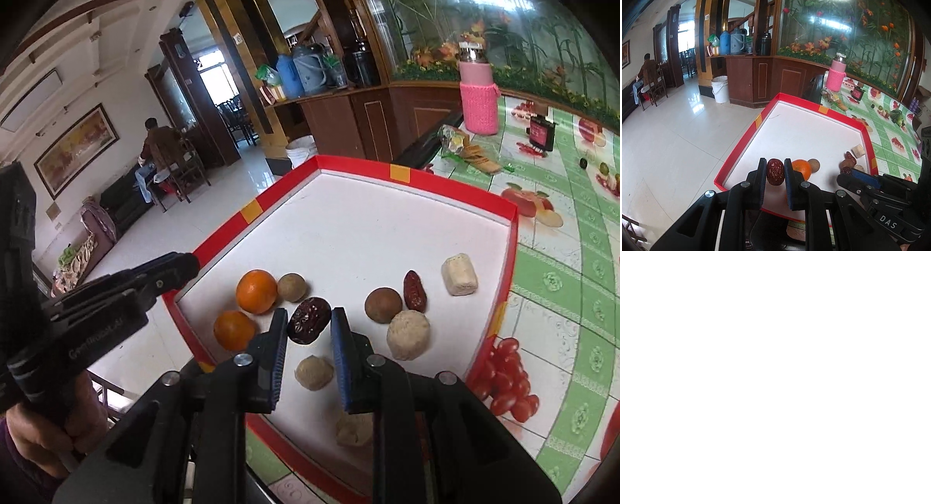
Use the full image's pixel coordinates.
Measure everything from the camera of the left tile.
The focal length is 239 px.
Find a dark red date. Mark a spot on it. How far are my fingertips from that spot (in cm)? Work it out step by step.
Where the fingertips would meet: pixel (309, 321), depth ≈ 12.9 cm
Dark red date: pixel (309, 320), depth ≈ 11.0 cm
Ahead = object depth − fingertip depth = 11.0 − 12.9 = -1.9 cm
Right of the fingertips ≈ 0.0 cm
Down from the fingertips ≈ -0.6 cm
Straight-line distance = √(ahead² + right² + down²) = √((-1.9)² + 0.0² + (-0.6)²) = 2.0 cm
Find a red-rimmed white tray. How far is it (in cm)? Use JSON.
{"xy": [445, 182], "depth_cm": 20.3}
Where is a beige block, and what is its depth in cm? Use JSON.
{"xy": [459, 274], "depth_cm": 13.8}
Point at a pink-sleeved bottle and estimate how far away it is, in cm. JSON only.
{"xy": [478, 97], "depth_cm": 26.8}
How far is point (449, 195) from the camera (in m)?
0.208
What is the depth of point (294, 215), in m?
0.269
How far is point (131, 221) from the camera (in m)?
3.304
